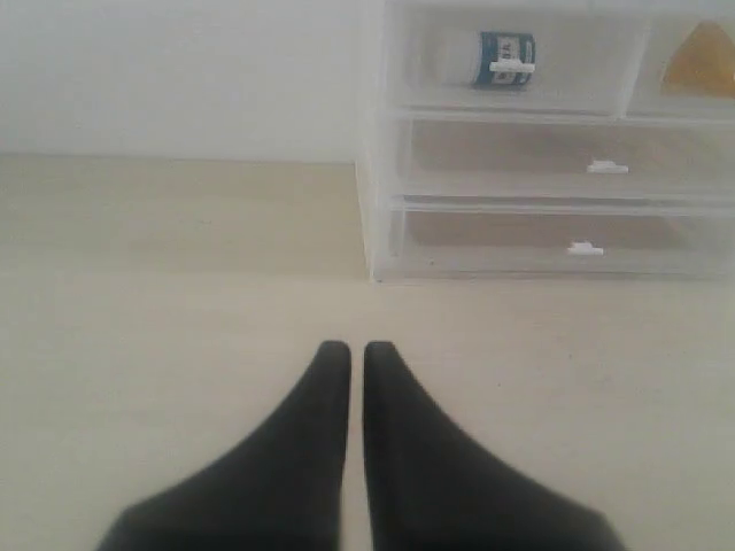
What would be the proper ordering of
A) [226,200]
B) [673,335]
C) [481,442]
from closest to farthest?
[481,442] < [673,335] < [226,200]

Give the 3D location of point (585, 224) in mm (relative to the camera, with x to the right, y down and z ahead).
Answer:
(181, -22, 470)

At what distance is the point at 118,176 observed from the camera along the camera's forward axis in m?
0.65

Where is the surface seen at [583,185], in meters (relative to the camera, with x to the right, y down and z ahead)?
(0.172, -0.051, 0.447)

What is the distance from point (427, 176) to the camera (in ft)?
1.45

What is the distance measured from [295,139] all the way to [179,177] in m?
0.14

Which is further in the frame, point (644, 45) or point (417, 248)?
point (417, 248)

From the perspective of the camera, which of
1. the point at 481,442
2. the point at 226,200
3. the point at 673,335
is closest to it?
the point at 481,442

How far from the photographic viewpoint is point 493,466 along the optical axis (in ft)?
0.23

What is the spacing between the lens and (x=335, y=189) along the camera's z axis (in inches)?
25.21

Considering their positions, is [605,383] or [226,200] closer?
[605,383]

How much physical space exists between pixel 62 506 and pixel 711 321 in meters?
0.47

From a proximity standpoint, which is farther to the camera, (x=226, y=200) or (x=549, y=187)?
(x=226, y=200)

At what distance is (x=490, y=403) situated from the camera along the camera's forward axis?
37.1 centimetres

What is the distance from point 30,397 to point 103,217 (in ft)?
0.80

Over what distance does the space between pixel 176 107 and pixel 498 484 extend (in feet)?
2.13

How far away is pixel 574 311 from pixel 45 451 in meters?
0.39

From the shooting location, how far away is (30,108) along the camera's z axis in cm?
64.0

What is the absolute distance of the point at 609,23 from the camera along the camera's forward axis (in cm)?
38.0

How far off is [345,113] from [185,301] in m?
0.31

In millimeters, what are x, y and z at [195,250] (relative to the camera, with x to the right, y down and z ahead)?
(-155, 0, 517)

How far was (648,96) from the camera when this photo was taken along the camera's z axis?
41.1 cm

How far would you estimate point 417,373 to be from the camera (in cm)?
39.2
